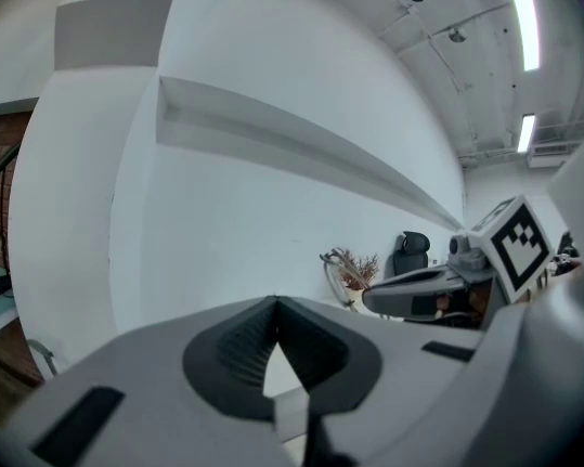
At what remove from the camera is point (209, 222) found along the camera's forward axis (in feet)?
1.688

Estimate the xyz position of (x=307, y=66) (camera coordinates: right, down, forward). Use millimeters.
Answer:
(76, -674, 470)

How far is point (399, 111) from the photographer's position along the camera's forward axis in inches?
34.19

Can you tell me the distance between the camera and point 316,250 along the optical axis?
0.754 meters

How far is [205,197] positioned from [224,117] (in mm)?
315

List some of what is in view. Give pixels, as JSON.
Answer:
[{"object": "case", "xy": [292, 415]}]

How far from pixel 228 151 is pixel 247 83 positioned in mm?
240

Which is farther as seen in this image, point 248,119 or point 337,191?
point 337,191

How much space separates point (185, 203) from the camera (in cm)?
46.8

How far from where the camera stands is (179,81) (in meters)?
0.284

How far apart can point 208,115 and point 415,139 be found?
143.1 cm

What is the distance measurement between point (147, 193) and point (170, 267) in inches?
10.01

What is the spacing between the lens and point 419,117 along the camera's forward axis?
1.121m

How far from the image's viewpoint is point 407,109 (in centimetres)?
96.4

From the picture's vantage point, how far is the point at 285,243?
66.9 centimetres

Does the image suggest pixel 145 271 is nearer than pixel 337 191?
Yes

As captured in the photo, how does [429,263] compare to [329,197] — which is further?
[429,263]

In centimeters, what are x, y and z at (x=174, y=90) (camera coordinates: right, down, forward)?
(-35.4, -43.1, 31.4)
